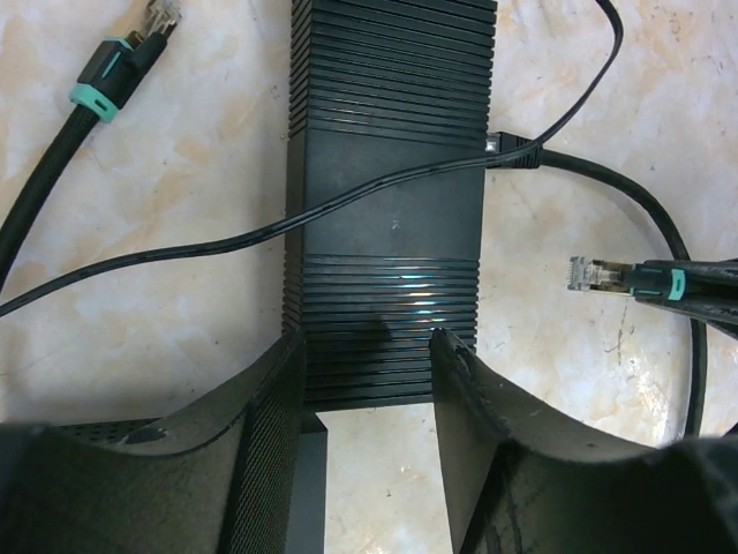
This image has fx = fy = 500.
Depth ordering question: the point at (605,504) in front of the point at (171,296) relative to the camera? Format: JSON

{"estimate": true}

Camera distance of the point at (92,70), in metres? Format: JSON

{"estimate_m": 0.144}

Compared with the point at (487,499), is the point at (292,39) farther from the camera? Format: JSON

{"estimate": true}

